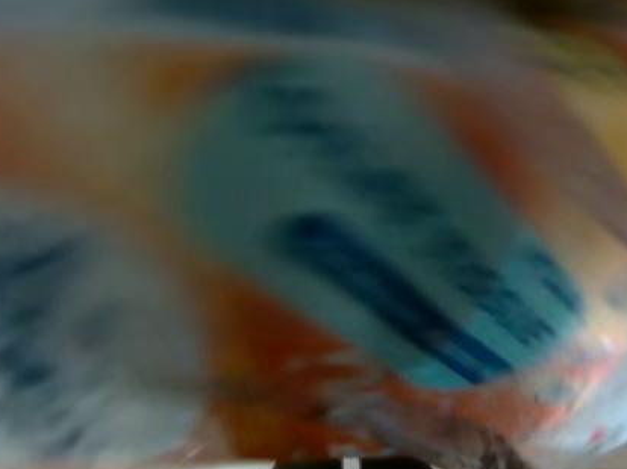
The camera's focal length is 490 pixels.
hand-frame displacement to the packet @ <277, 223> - Left: 9 mm; up: 40 mm; forward: 3 mm.
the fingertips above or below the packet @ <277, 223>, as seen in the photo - Below.
